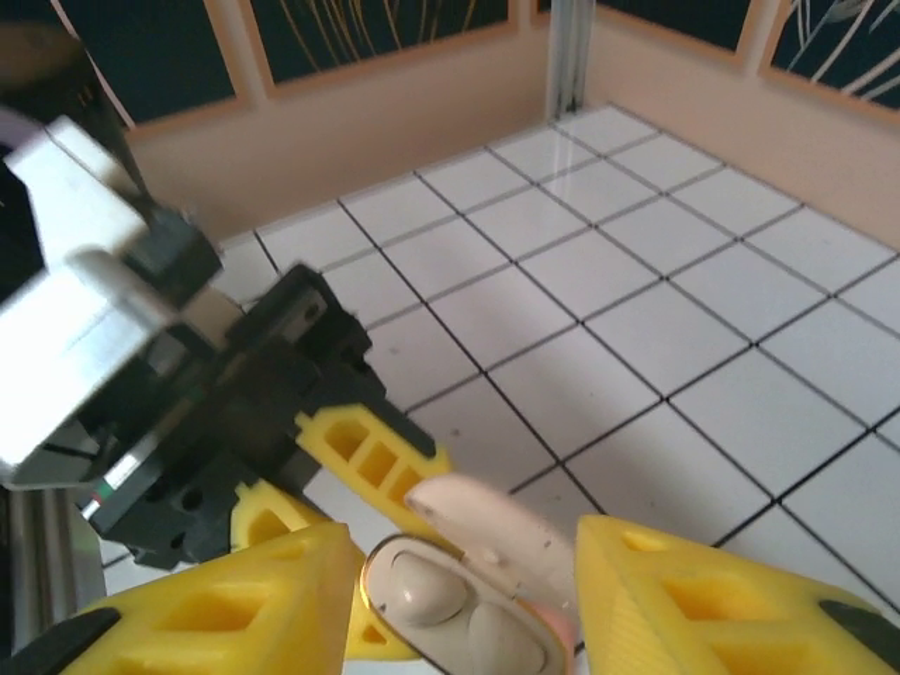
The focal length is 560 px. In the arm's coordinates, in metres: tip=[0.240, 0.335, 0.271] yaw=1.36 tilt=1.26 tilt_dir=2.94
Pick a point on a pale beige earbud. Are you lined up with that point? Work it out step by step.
Pale beige earbud: pixel (429, 594)
Spot straight below the gripper: (469, 636)
Gap right in the picture ≈ -0.009 m
Gap up in the picture ≈ 0.008 m
Picture right, in the arm's axes = (cos(yaw), sin(yaw)) = (cos(1.36), sin(1.36)) = (0.209, 0.978)
Picture up, in the arm's axes = (-sin(yaw), cos(yaw)) = (-0.978, 0.209)
Move = gap right · picture right + gap up · picture up = -0.009 · (0.209, 0.978) + 0.008 · (-0.978, 0.209) = (-0.010, -0.007) m
Target = tip + move = (0.240, 0.335) + (-0.010, -0.007) = (0.230, 0.328) m
Distance to move = √((-0.010)² + (-0.007)²) = 0.012 m
Lined up (within 0.02 m)? 0.012 < 0.02, so yes
